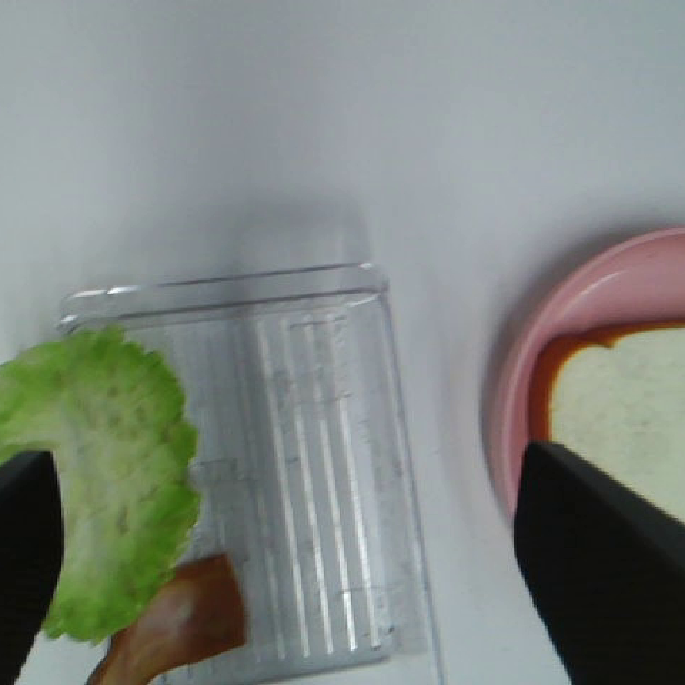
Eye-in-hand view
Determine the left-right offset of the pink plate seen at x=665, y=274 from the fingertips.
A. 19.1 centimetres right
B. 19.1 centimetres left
A.
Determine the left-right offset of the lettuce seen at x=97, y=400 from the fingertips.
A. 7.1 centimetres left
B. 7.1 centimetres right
A.
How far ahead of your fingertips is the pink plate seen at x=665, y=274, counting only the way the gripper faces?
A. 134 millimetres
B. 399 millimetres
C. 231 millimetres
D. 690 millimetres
C.
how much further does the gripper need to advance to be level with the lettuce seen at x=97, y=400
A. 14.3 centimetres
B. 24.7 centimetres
A.
